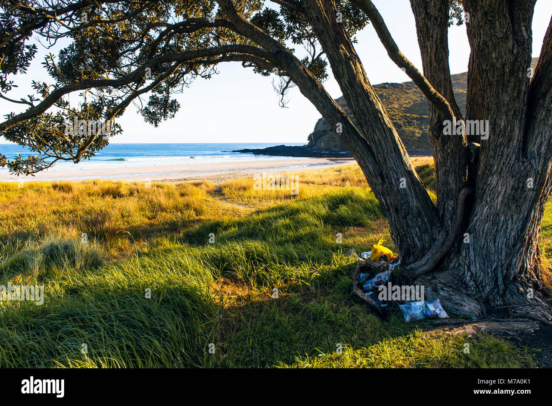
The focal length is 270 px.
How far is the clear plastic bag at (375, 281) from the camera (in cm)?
377.5
